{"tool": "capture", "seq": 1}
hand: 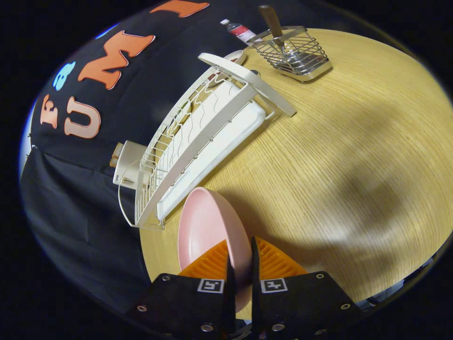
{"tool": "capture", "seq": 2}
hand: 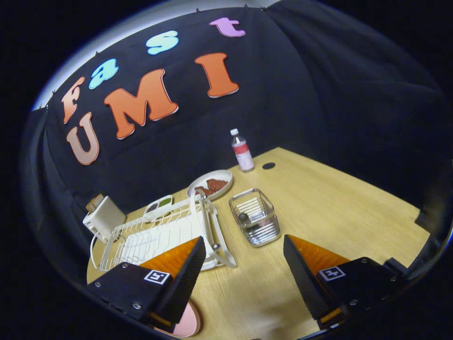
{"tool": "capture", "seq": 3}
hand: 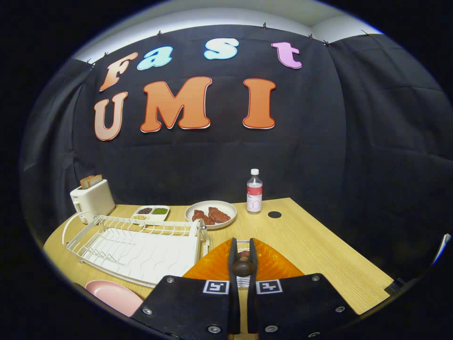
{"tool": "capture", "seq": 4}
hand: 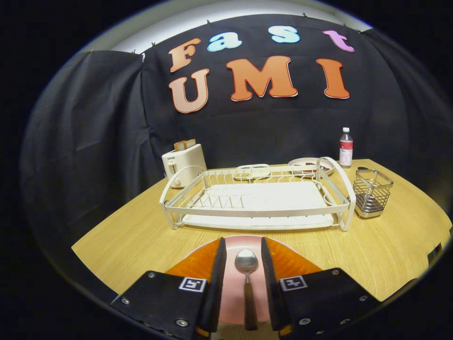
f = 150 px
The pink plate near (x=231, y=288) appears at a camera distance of 0.153m.
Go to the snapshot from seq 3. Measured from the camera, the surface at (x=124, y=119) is 0.626m away.
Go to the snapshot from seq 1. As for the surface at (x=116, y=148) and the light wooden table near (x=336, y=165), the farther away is the surface at (x=116, y=148).
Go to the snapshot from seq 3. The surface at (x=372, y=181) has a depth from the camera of 0.461m.
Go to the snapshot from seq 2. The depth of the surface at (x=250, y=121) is 0.707m.
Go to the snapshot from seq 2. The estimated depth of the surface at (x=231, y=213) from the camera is 0.397m.
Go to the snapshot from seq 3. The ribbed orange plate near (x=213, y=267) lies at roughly 0.085m from the camera.
